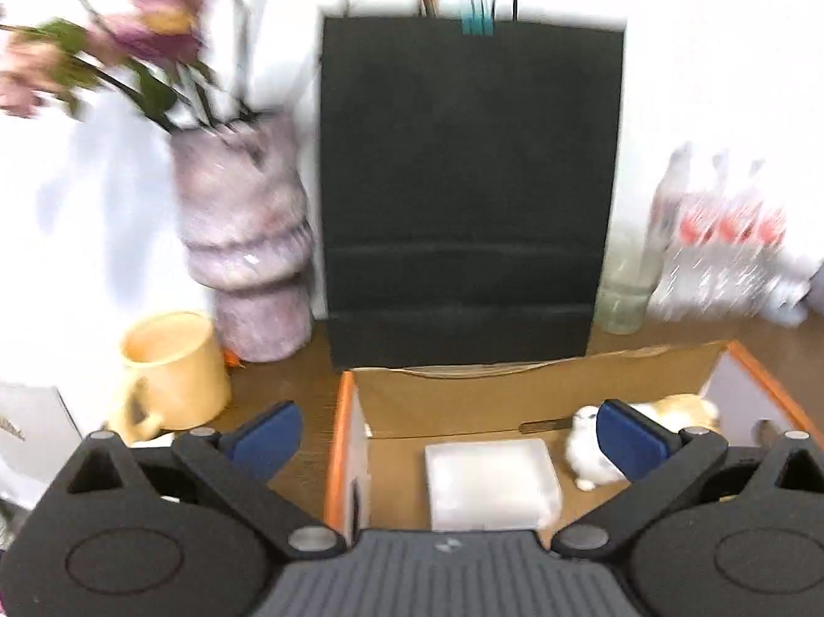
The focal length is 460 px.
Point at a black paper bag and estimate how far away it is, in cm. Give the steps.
Location: (471, 185)
Edge pixels: (320, 190), (611, 195)
Apparent size = sqrt((611 - 320)^2 + (195 - 190)^2) = 291 px
Real size ≈ 25.7 cm
Distance = focal length * real size / apparent size = 460 * 25.7 / 291 = 40.6 cm
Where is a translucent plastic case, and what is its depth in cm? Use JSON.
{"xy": [493, 486], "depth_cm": 27.1}
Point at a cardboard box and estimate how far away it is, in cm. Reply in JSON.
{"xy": [515, 390], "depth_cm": 36.1}
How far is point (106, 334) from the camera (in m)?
0.56
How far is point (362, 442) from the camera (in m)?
0.32
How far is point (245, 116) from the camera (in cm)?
34.5
